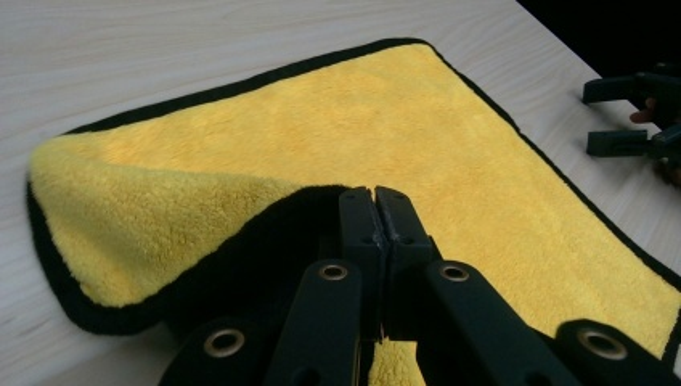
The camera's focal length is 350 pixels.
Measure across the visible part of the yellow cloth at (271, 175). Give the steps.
Real span ≈ 35.1 cm
Endpoints: (33, 154), (583, 203)
Span in the image = √((583 − 33)² + (203 − 154)²) = 552 px
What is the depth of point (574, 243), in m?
0.25
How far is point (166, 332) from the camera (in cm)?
12.0
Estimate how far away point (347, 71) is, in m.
0.26
